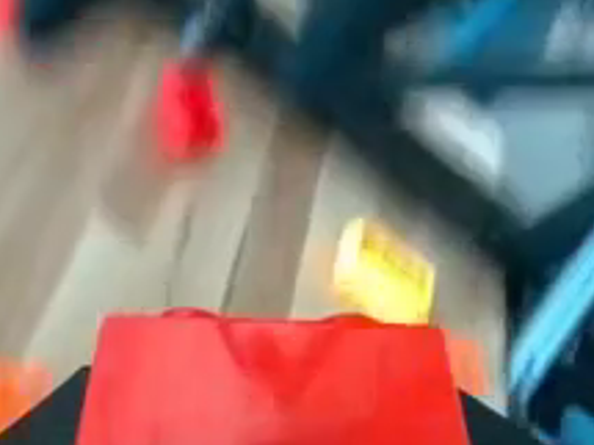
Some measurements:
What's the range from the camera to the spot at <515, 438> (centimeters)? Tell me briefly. About 8.8 centimeters from the camera.
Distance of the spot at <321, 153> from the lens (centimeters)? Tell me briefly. 64.3 centimeters, roughly.
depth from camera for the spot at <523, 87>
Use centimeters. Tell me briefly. The camera is 63.3 centimeters from the spot at <523, 87>.
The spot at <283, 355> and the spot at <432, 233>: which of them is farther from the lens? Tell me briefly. Probably the spot at <432, 233>.
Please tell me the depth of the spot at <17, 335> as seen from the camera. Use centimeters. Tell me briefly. Roughly 39.0 centimeters from the viewpoint.
